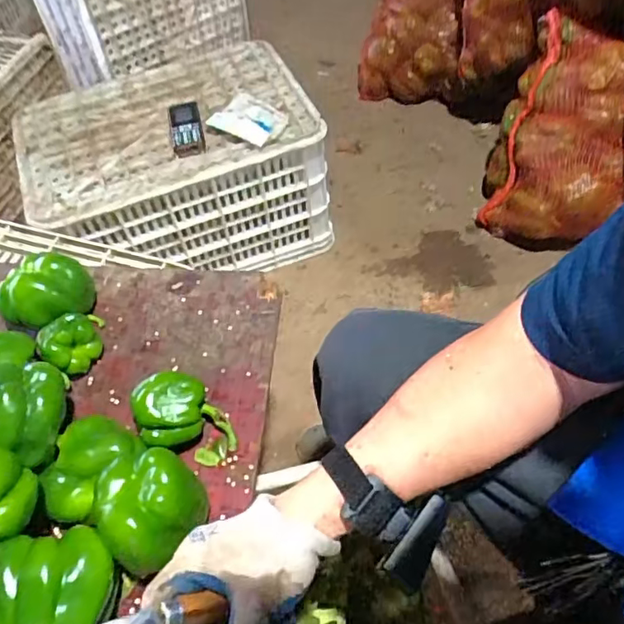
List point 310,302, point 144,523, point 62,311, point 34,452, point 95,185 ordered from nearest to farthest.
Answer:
point 144,523 → point 34,452 → point 62,311 → point 95,185 → point 310,302

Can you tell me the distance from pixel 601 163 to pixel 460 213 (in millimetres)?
276

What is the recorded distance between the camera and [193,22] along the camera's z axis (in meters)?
1.114

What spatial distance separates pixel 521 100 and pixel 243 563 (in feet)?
3.220

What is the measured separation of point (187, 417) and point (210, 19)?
92.3cm

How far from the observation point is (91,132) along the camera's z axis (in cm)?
96.3

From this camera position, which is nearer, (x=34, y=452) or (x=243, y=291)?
(x=34, y=452)

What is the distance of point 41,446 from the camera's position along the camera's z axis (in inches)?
19.00

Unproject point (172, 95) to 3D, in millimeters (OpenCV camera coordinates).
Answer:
(-254, -393, 997)

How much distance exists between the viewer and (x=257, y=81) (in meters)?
1.011

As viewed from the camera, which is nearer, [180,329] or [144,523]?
[144,523]

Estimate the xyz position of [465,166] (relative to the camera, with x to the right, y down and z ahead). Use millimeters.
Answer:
(337, -319, 1221)

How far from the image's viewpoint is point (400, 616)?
592mm

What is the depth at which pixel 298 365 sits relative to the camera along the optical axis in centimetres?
98.0

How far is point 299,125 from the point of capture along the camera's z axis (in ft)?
3.058

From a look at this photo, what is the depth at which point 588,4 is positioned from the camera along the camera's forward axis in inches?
34.99

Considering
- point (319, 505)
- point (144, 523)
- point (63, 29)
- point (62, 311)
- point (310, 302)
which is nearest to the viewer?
point (319, 505)

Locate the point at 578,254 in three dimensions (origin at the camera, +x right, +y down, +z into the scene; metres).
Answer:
(0.171, -0.037, 0.360)

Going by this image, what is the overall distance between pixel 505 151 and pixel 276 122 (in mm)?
467

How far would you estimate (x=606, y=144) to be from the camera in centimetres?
93.6

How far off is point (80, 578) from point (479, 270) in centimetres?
87.4

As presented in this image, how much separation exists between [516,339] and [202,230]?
27.26 inches
